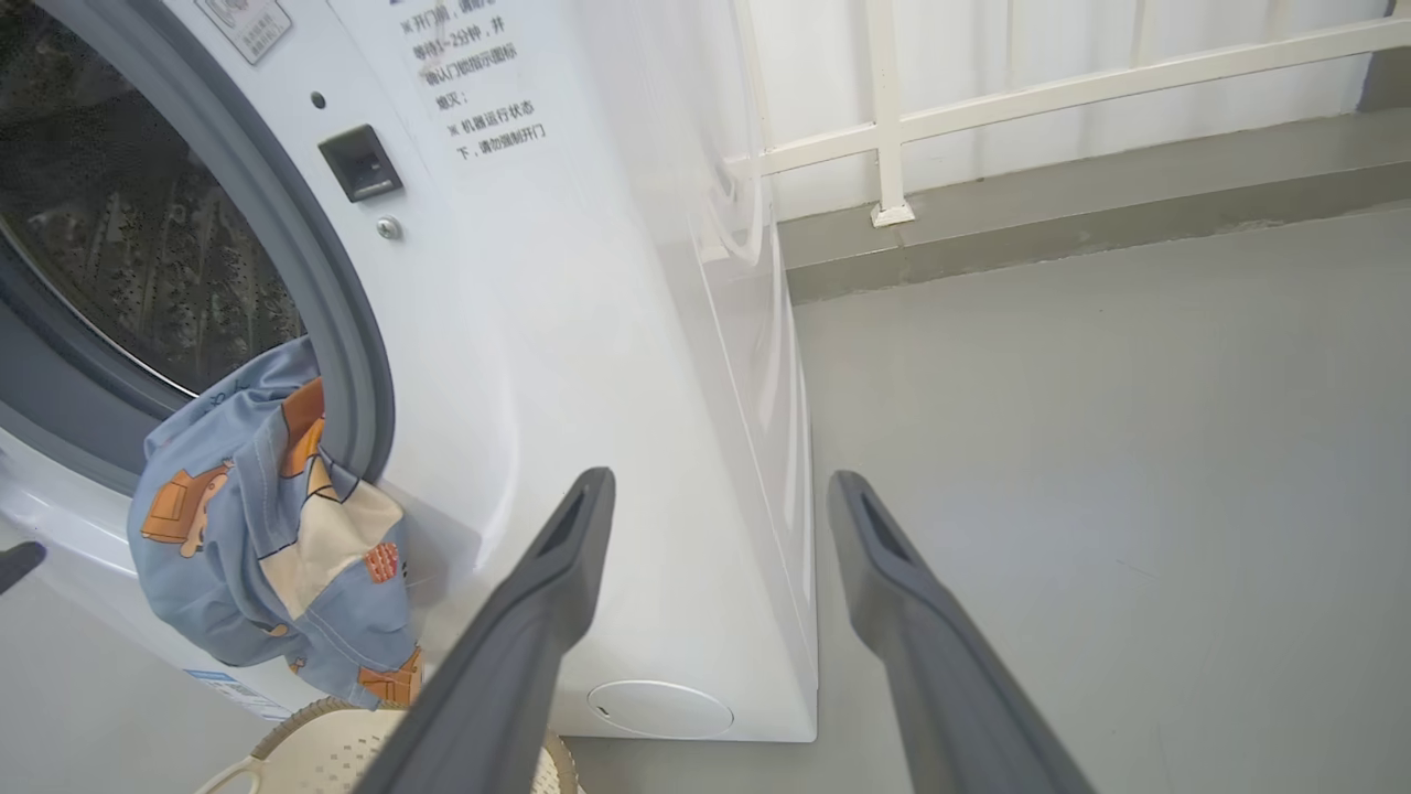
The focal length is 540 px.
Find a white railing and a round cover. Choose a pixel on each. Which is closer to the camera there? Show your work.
White railing: at (882, 109), depth ≈ 77.2 cm
Round cover: at (660, 707), depth ≈ 36.3 cm
Compare the depths: 36.3 < 77.2
Closer: round cover
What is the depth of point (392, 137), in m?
0.167
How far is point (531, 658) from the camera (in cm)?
6.5
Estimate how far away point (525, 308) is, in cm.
18.0
